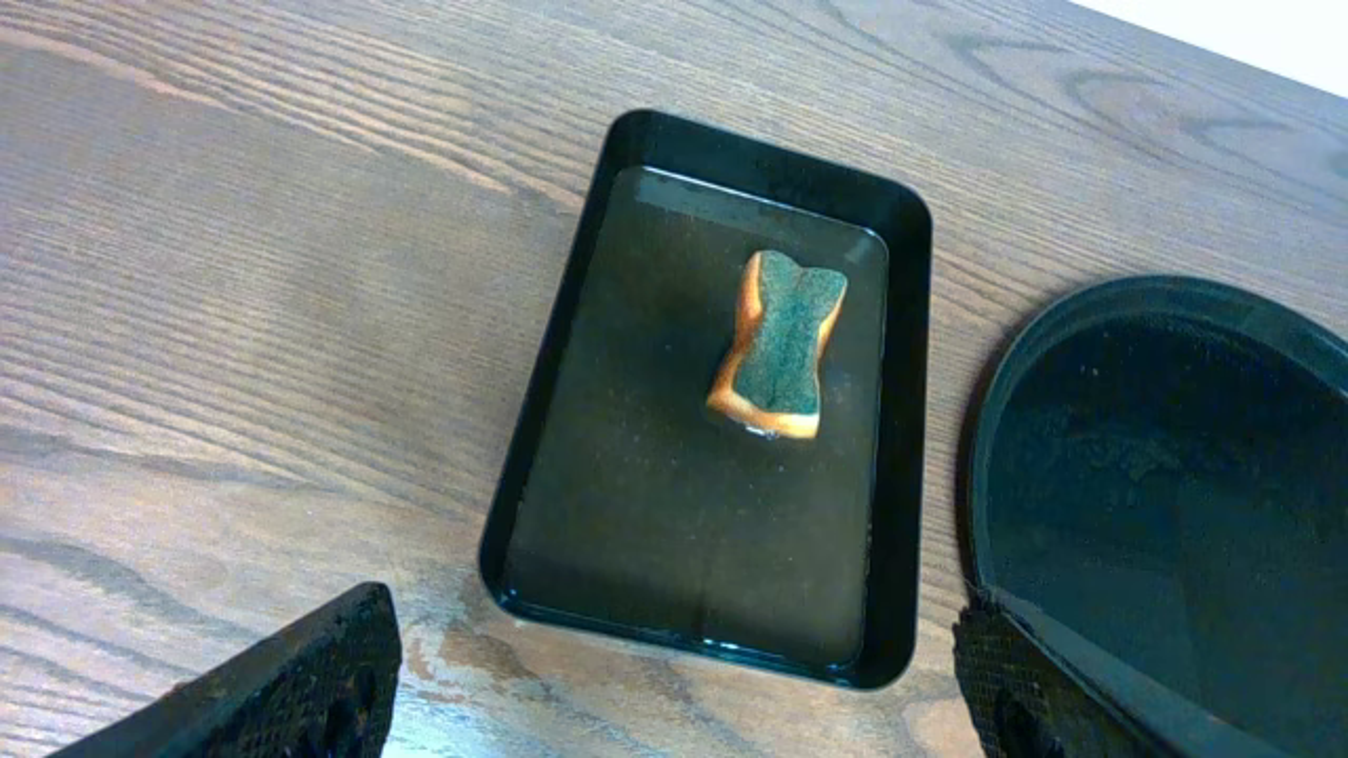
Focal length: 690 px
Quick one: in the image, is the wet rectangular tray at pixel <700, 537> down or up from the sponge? Down
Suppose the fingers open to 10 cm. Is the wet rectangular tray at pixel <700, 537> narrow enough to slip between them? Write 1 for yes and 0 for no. 0
